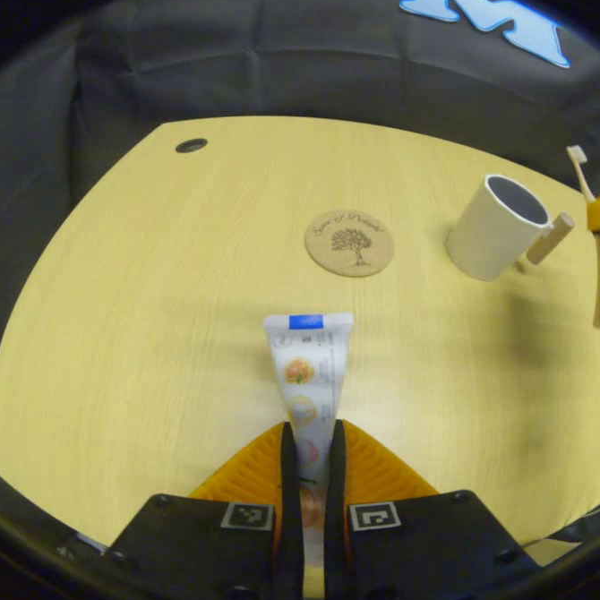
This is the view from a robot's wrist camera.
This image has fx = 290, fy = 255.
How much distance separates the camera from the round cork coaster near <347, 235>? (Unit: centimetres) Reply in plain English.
From the lens, the round cork coaster near <347, 235> is about 29.9 centimetres away.
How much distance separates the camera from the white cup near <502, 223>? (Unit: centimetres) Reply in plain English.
From the lens, the white cup near <502, 223> is about 21.8 centimetres away.
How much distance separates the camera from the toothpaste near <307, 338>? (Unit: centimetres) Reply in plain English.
From the lens, the toothpaste near <307, 338> is about 11.3 centimetres away.
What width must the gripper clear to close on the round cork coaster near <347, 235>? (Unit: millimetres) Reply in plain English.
A gripper closing on the round cork coaster near <347, 235> needs an opening of about 94 millimetres.
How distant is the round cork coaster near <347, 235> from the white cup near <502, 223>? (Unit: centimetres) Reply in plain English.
Going straight from the white cup near <502, 223> to the round cork coaster near <347, 235> covers 16.4 centimetres.
